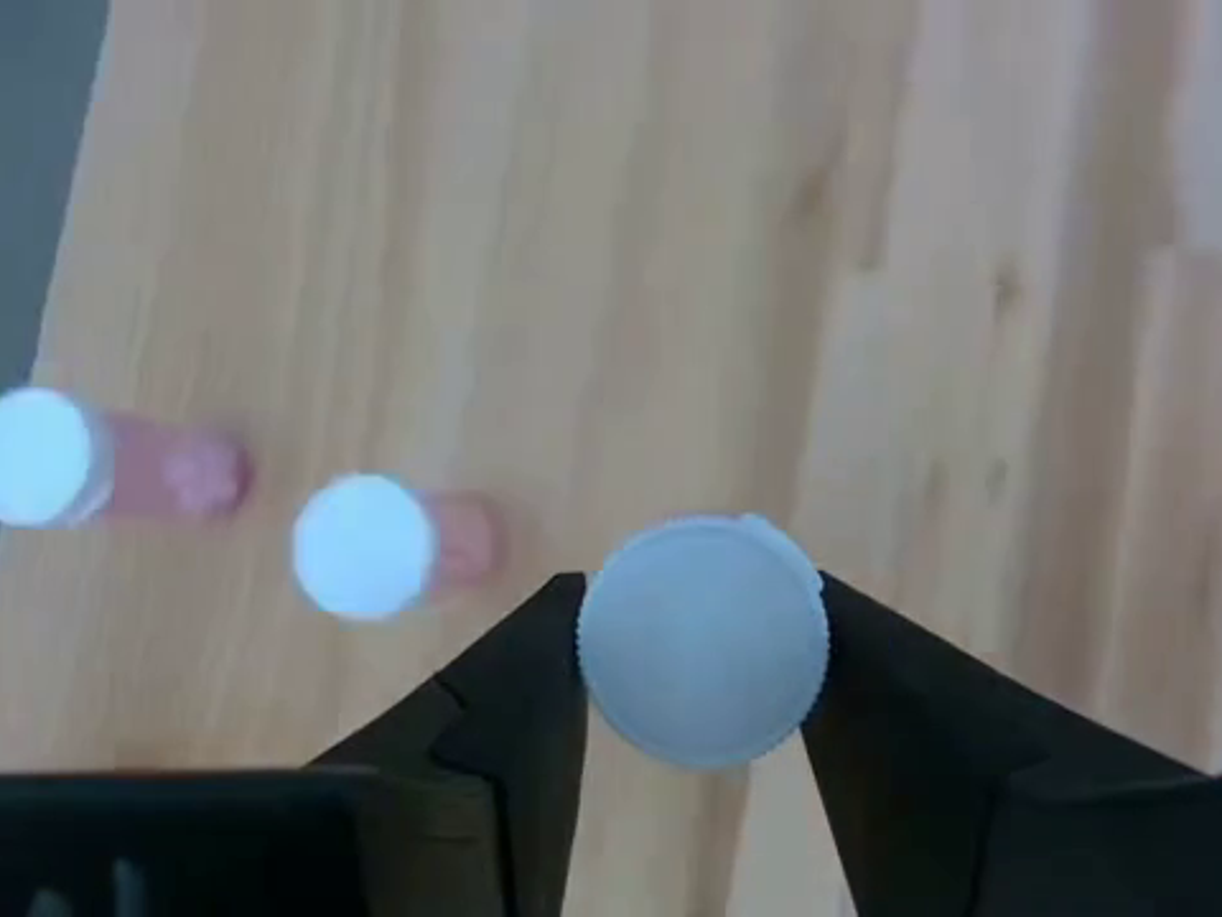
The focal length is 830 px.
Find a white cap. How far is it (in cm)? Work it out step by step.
Pixel: (701, 632)
Opposite edges: (698, 517), (709, 767)
Size in pixels = √((709 - 698)² + (767 - 517)²) = 250 px
Actual size ≈ 2.6 cm
Distance = focal length × actual size / size in pixels = 830 × 2.6 / 250 = 8.6 cm
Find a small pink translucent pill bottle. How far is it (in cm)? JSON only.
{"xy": [70, 462], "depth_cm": 15.2}
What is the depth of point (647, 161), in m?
0.210
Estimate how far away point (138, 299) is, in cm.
21.8
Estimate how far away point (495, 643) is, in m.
0.083
